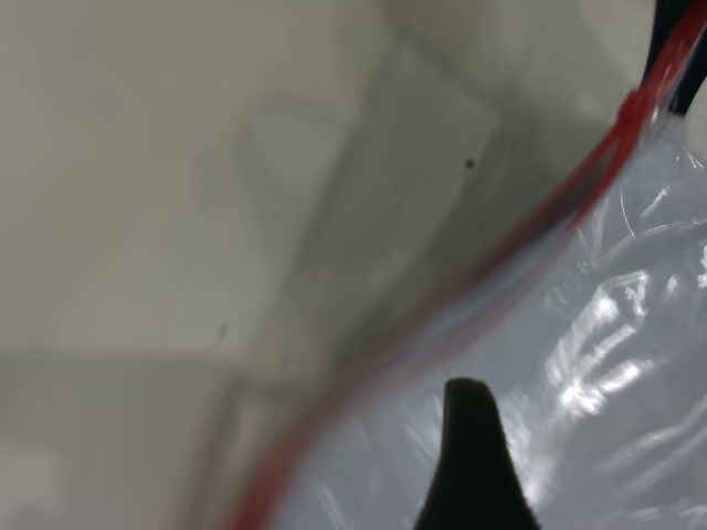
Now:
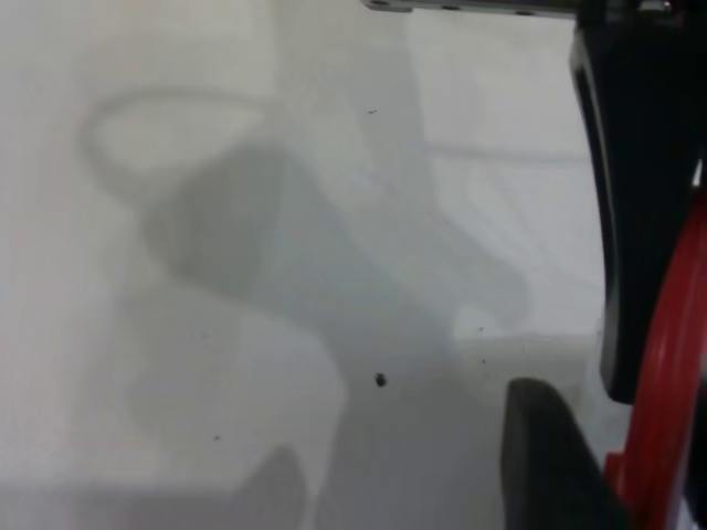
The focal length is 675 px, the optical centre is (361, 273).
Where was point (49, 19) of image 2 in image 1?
out of view
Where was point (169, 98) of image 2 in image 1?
out of view
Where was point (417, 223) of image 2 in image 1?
[520, 70]
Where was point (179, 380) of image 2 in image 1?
[335, 138]
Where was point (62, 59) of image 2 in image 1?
out of view
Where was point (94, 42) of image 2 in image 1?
out of view
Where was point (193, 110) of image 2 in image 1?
out of view
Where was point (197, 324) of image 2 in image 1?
[351, 105]
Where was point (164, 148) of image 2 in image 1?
out of view
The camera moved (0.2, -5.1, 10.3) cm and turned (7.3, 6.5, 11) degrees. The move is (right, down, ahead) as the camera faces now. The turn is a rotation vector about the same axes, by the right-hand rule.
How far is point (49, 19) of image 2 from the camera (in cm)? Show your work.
In image 1: out of view, so can't triangulate
Estimated depth ~ 25.1 cm
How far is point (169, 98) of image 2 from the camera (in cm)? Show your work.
In image 1: out of view, so can't triangulate
Estimated depth ~ 25.8 cm
